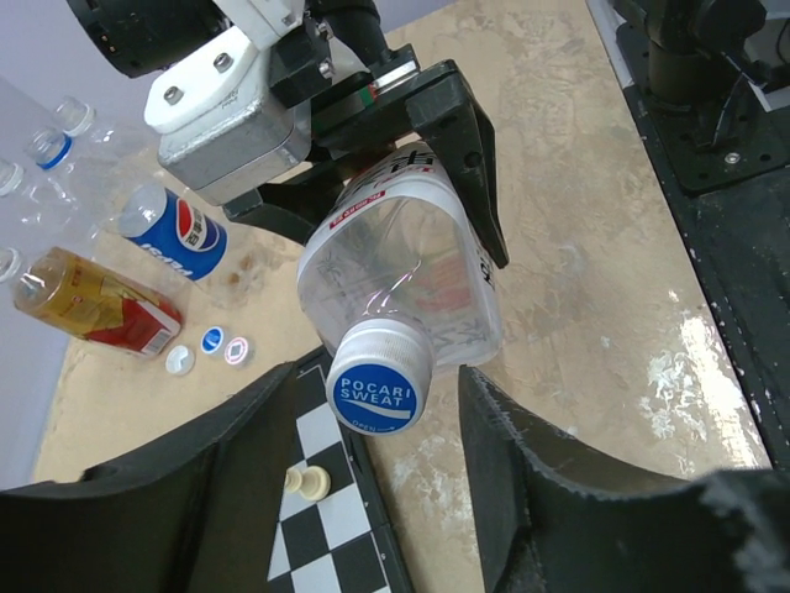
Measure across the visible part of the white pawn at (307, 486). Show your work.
True size ≈ 2.4 cm
Opposite edges: (307, 467), (307, 500)
Size in pixels = 500 - 467 = 33 px
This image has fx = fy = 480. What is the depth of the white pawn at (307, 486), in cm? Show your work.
Depth = focal length * true size / size in pixels = 480 * 2.4 / 33 = 34.9 cm
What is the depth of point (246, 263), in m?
0.522
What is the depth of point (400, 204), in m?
0.174
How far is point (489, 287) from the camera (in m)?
0.194
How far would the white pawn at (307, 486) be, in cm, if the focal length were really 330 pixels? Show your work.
Depth = focal length * true size / size in pixels = 330 * 2.4 / 33 = 24.0 cm
